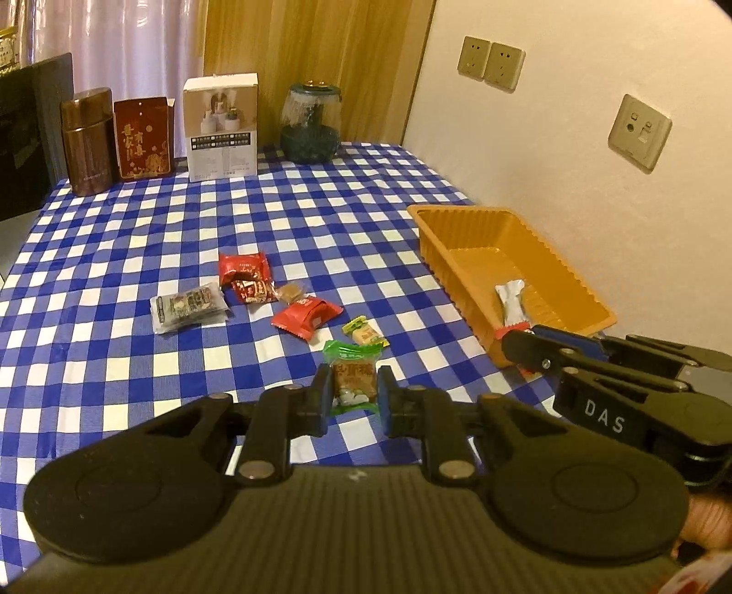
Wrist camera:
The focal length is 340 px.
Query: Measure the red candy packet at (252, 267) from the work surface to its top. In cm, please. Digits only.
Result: 2.2
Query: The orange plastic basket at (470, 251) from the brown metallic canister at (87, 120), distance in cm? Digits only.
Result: 71.7
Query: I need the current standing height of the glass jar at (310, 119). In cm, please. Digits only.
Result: 16.1
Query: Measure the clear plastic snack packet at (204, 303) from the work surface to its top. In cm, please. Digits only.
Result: 1.9
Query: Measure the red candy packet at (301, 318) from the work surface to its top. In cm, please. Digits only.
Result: 2.5
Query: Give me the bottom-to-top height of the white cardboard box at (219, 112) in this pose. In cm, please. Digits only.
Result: 18.4
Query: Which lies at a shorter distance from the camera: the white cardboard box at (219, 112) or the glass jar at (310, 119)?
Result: white cardboard box
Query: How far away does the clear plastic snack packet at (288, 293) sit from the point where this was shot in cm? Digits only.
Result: 38.5
